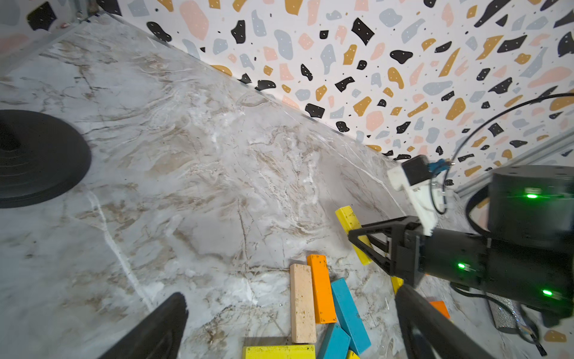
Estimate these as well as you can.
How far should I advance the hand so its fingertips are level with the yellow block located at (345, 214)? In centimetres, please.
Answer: Around 21.5 centimeters to go.
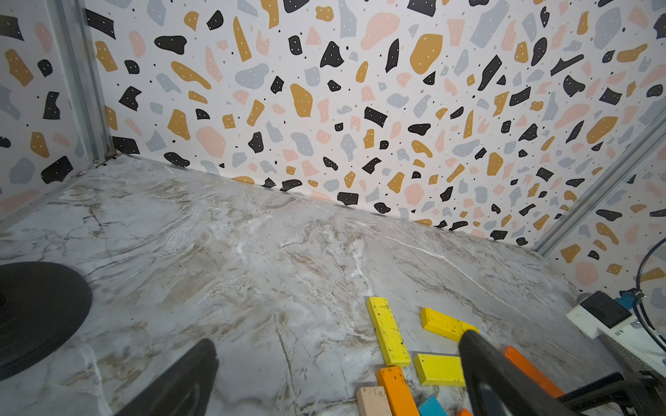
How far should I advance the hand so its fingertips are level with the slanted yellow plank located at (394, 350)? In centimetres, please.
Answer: Around 12.9 centimeters to go.
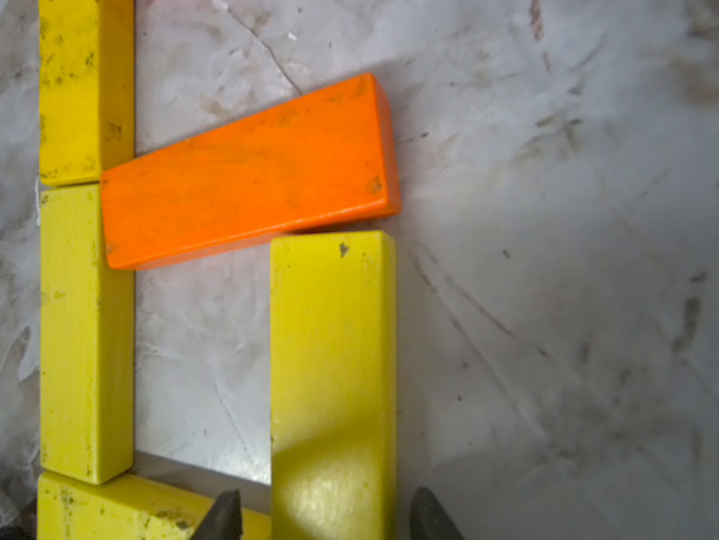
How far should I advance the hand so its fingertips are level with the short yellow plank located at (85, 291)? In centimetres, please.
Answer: Around 4.7 centimeters to go.
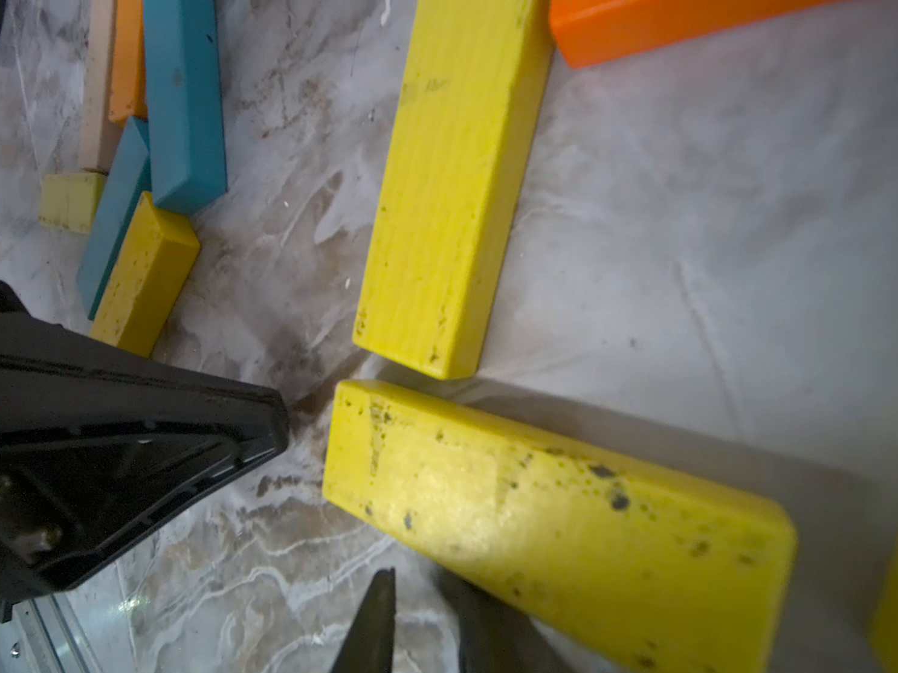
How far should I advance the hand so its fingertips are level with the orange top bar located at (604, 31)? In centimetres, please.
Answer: Around 2.7 centimeters to go.
